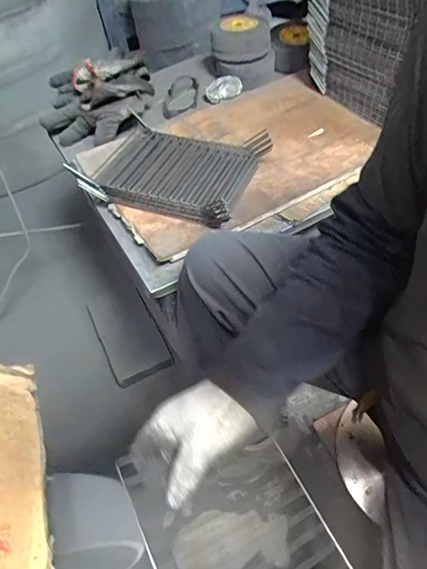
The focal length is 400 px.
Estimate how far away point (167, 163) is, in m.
0.720
